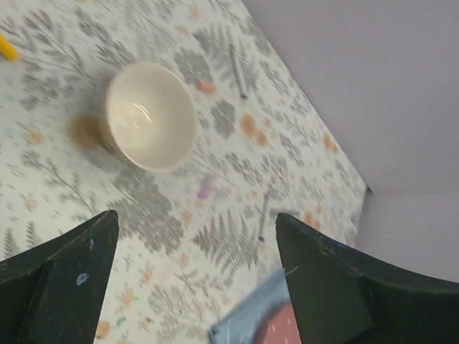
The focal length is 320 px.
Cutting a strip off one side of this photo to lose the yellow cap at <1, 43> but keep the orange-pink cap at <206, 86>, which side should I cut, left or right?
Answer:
left
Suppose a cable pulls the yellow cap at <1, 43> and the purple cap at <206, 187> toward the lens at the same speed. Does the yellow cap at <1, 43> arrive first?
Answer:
yes
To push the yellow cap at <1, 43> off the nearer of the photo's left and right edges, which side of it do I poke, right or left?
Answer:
right
